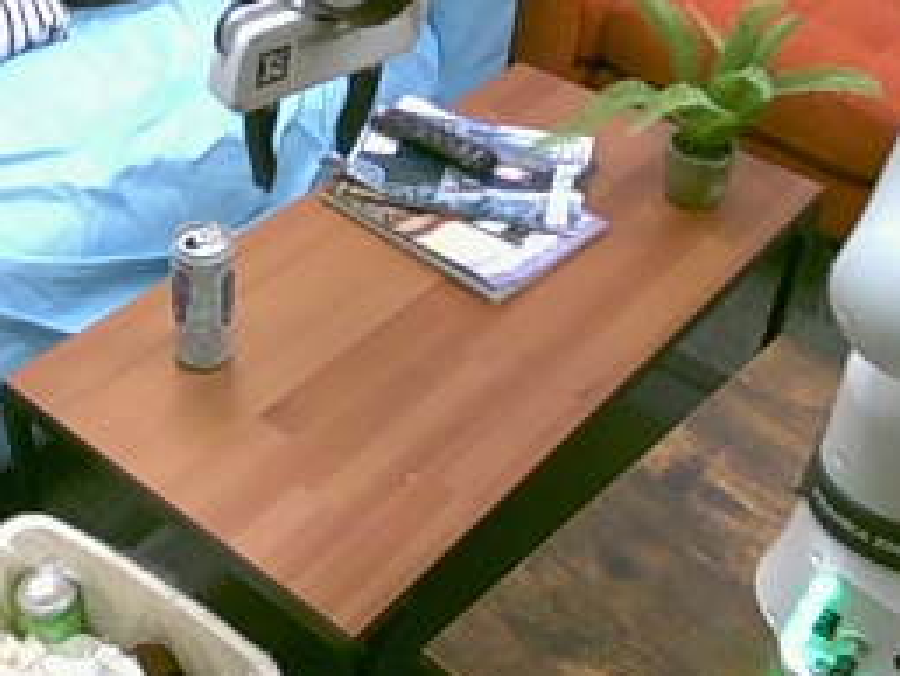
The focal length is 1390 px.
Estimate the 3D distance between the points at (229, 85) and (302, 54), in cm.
6.9
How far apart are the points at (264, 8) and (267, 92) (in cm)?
6.8
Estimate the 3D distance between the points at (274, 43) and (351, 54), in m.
0.09
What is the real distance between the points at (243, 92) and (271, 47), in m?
0.04
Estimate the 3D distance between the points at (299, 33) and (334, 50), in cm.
4.7
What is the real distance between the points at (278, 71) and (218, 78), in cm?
4.8
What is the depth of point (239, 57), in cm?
103.6
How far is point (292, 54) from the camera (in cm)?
107.2
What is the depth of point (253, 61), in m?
1.05
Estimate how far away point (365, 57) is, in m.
1.13
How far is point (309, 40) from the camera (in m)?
1.08
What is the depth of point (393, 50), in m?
1.15
